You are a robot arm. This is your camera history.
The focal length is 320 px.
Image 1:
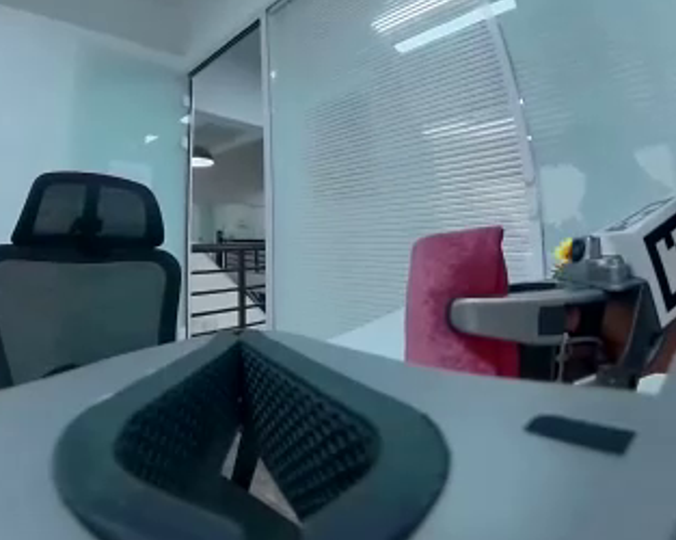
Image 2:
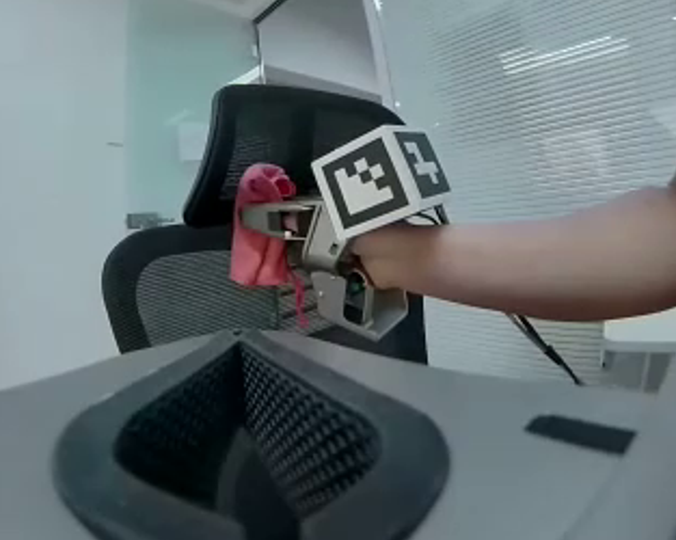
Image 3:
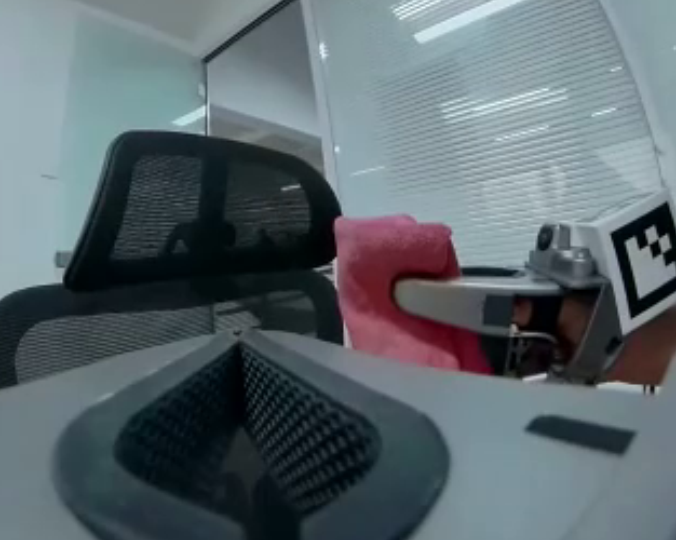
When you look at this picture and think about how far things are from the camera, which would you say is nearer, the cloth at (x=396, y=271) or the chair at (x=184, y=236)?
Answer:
the cloth
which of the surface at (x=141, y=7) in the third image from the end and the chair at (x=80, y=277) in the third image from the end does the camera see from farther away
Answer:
the surface at (x=141, y=7) in the third image from the end
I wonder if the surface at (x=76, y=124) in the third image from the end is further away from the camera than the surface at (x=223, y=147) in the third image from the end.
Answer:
no
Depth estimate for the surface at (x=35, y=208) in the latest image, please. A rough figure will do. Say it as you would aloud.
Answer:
one hundred six centimetres
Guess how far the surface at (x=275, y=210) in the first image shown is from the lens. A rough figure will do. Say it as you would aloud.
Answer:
one hundred sixty centimetres
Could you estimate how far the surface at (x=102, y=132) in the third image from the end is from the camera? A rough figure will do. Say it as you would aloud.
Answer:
one hundred fifty-seven centimetres
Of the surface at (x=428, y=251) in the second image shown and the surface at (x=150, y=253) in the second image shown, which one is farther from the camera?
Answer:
the surface at (x=150, y=253) in the second image shown
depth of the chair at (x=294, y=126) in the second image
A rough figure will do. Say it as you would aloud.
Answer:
thirty-eight centimetres
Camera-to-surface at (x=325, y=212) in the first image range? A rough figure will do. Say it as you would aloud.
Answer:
one hundred forty-five centimetres
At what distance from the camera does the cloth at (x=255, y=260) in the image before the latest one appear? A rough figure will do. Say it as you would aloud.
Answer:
thirty-two centimetres
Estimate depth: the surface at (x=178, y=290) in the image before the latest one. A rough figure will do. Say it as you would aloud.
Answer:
thirty-two centimetres
